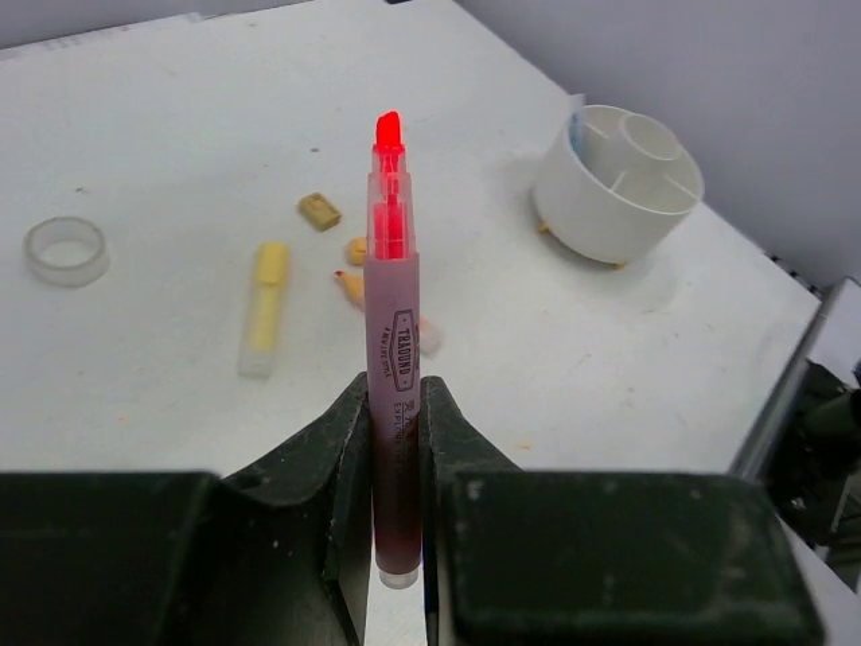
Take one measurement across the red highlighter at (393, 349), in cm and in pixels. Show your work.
Actual span ≈ 1.0 cm
Edges: (367, 350), (418, 349)
Span in pixels = sqrt((418 - 367)^2 + (350 - 349)^2) = 51 px
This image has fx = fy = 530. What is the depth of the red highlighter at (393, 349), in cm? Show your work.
Distance = focal length * actual span / span in pixels = 530 * 1.0 / 51 = 10.4 cm
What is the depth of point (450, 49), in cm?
69.3
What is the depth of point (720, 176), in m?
0.70
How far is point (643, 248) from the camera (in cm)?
52.0
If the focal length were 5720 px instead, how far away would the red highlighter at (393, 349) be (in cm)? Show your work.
Distance = focal length * actual span / span in pixels = 5720 * 1.0 / 51 = 112.2 cm
